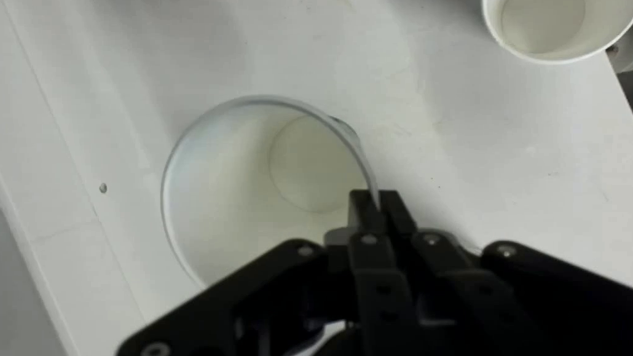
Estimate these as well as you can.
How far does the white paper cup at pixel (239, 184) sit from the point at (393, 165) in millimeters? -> 244 millimetres
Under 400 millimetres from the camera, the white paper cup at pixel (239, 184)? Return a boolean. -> true
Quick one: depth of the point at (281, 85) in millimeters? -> 472 millimetres
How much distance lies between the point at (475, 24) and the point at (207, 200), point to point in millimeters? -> 304 millimetres
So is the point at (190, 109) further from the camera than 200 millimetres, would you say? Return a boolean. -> true
